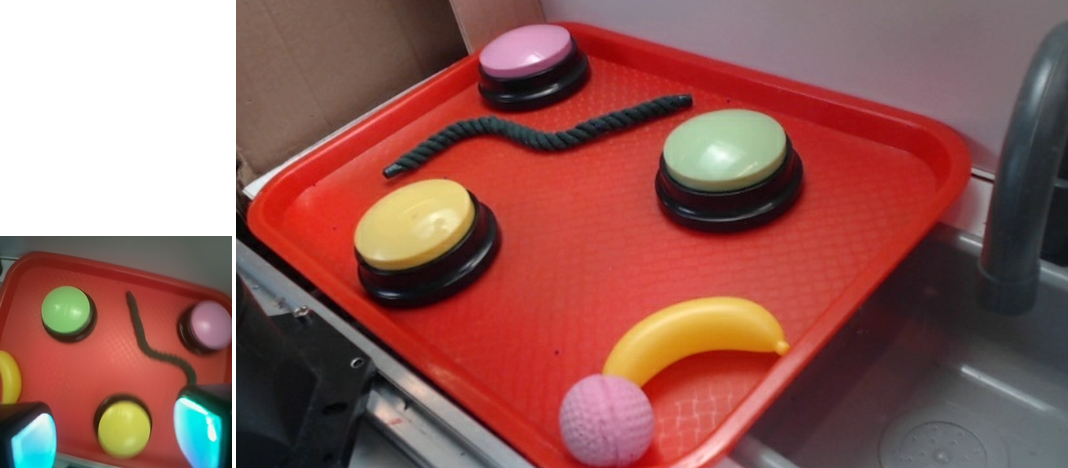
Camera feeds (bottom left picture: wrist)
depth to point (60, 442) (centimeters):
23.2
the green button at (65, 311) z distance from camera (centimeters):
22.8
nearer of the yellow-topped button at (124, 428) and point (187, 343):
yellow-topped button at (124, 428)
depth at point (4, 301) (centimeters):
25.2
